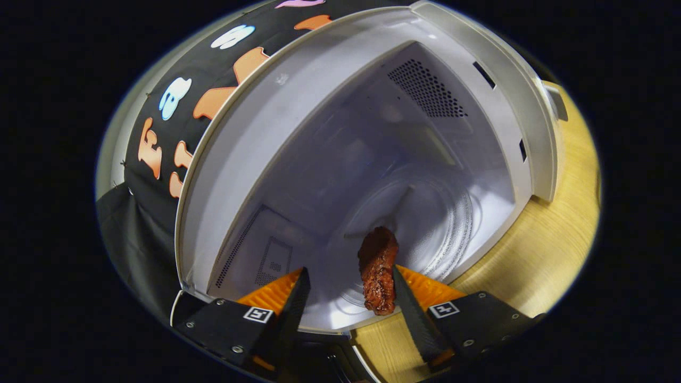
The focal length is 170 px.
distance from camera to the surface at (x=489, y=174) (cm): 13.0
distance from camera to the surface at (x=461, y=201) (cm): 16.3
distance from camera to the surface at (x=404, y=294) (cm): 9.9
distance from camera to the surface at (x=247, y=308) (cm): 6.3
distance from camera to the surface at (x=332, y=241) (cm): 31.3
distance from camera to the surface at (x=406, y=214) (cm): 22.2
